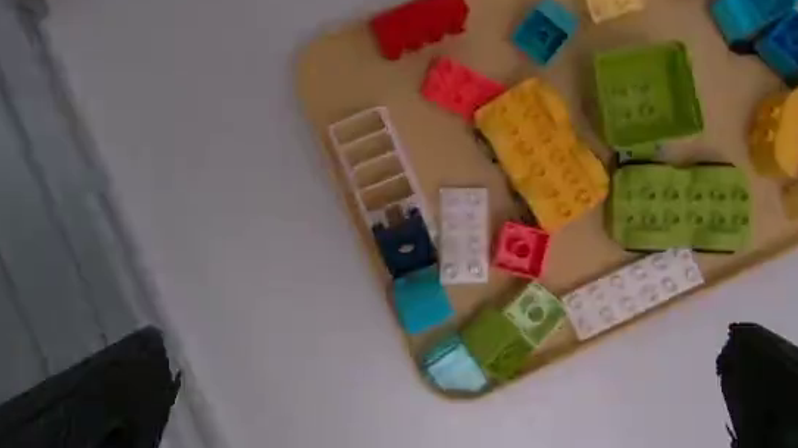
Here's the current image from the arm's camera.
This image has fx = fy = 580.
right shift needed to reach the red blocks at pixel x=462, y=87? Yes
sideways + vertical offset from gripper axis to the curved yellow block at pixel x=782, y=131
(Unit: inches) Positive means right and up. (8.9, -3.3)
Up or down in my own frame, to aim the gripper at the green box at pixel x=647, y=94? down
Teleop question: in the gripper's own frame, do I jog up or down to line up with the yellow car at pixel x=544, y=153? down
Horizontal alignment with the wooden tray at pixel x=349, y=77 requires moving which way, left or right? left
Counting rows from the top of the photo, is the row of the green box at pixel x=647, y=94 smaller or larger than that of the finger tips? Smaller
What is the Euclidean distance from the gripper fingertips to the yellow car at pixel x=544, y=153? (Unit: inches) 11.7
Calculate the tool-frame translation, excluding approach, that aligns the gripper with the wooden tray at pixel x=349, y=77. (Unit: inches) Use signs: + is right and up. (-2.7, -2.3)
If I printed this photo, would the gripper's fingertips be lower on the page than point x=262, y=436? No
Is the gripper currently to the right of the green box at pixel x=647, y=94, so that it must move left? No
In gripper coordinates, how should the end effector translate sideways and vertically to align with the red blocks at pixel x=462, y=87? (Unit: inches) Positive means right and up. (0.4, -2.5)
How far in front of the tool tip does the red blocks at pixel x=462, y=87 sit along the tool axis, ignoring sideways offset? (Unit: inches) 12.0
